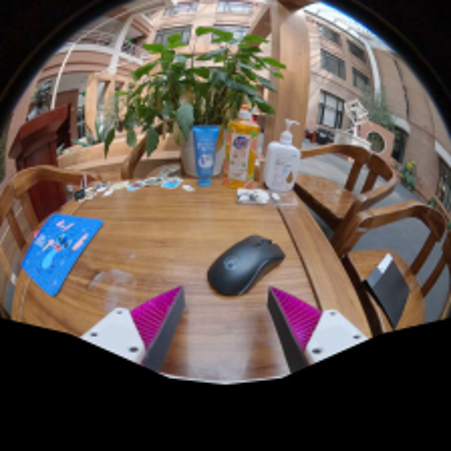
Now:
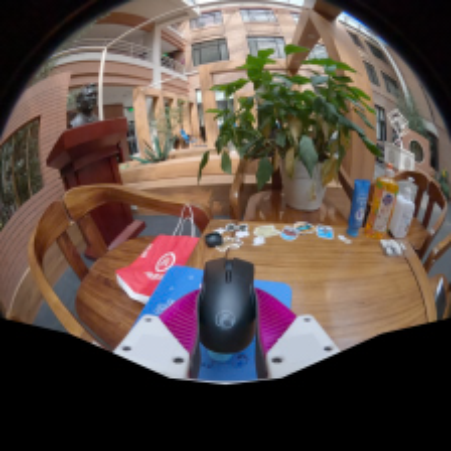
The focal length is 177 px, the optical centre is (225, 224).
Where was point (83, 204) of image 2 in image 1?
[24, 184]
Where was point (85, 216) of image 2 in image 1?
[24, 194]
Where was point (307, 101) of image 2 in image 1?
[207, 75]
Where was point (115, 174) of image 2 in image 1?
[53, 157]
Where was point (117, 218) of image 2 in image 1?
[53, 199]
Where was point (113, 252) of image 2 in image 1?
[41, 224]
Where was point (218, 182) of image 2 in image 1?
hidden
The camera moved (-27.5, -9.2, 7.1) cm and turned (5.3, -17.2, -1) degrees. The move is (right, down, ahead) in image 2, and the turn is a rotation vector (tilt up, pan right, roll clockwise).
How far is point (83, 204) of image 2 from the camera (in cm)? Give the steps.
Same point in image 1: (24, 184)
Lens distortion: too large to triangulate
Depth by eye ≈ 60.5 cm
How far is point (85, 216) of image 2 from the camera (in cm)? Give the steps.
Same point in image 1: (24, 194)
Lens distortion: too large to triangulate
Depth by eye ≈ 62.4 cm
